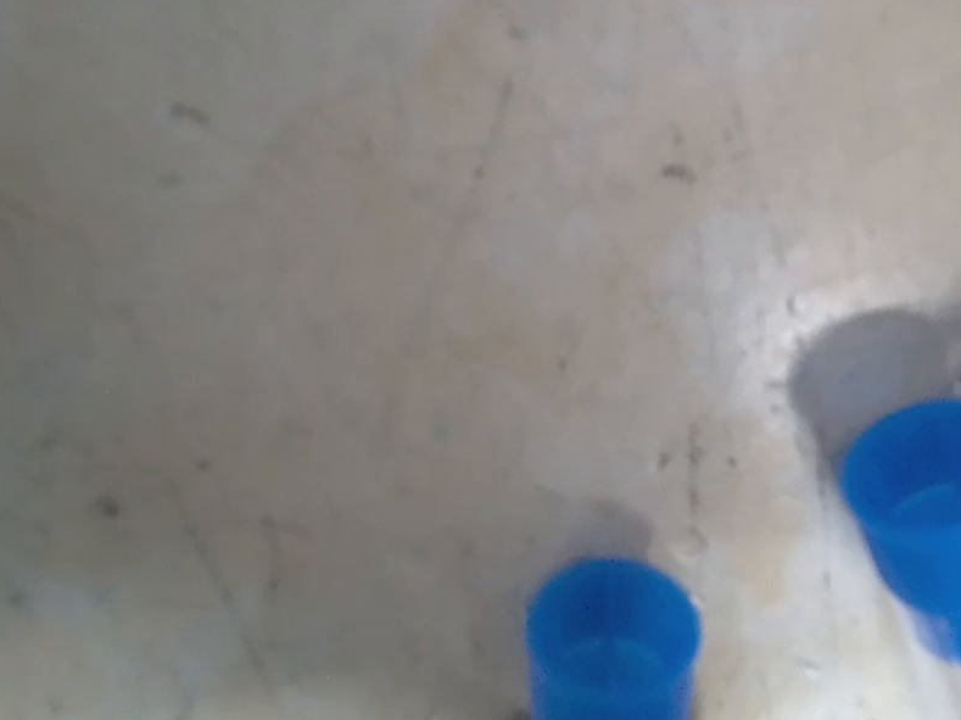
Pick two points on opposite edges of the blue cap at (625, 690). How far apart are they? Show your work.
Physical size ≈ 1.5 cm
Edge pixels: (530, 690), (692, 690)
Size in pixels = 692 − 530 = 162 px
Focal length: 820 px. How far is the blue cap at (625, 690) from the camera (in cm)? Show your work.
Distance from the camera = focal length × physical size ÷ size in pixels = 820 × 1.5 ÷ 162 = 7.6 cm
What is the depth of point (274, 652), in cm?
7.9
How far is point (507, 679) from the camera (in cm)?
8.4
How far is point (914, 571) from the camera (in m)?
0.07
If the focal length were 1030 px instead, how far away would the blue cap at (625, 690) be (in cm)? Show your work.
Distance from the camera = focal length × physical size ÷ size in pixels = 1030 × 1.5 ÷ 162 = 9.5 cm
